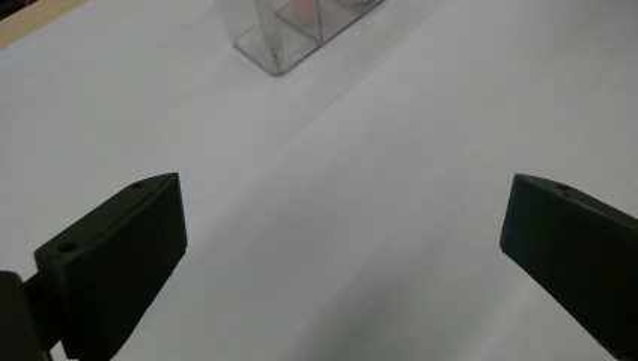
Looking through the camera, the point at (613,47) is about 0.203 m away.
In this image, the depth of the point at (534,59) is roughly 0.206 m.
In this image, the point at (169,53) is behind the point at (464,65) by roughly 0.041 m.
